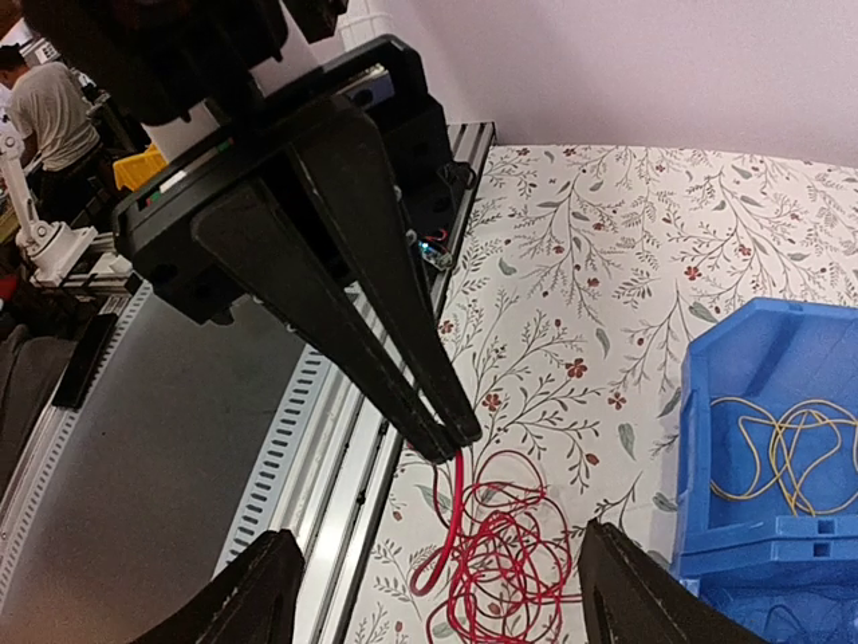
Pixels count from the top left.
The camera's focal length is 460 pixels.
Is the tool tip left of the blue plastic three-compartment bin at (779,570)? Yep
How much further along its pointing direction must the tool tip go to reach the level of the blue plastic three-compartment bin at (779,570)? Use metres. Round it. 0.03 metres
